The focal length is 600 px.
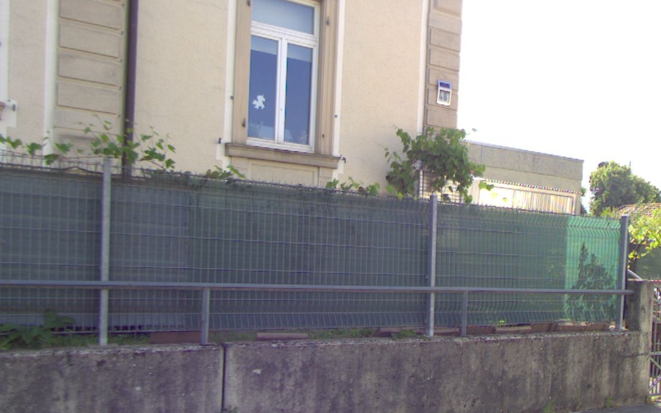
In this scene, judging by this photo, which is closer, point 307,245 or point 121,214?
point 121,214

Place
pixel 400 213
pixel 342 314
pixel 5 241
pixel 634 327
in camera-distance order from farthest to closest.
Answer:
1. pixel 634 327
2. pixel 400 213
3. pixel 342 314
4. pixel 5 241

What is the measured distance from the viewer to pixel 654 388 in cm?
606

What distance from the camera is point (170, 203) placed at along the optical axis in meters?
4.01

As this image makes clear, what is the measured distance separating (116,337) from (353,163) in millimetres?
4613

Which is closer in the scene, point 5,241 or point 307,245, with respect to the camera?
point 5,241

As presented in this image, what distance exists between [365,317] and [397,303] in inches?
11.7

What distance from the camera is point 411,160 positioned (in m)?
8.78

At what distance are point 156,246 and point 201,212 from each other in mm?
371

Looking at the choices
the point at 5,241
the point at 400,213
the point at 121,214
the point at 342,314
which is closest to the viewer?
the point at 5,241

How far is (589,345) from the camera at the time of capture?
5.53m

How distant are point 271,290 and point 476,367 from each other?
1.90m

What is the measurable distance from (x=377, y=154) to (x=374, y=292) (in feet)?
13.5

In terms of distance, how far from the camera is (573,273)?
5766mm

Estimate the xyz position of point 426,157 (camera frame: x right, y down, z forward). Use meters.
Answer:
(1.30, -0.64, 8.10)

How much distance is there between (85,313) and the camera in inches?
150

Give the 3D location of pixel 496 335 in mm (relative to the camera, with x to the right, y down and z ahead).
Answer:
(1445, 1068, 5033)

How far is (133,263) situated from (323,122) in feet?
15.4

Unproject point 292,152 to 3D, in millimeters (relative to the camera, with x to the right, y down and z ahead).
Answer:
(-485, -659, 7902)

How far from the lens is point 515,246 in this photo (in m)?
5.43

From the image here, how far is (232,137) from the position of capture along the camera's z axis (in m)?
7.54

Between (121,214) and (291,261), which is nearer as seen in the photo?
(121,214)

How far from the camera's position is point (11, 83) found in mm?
6196
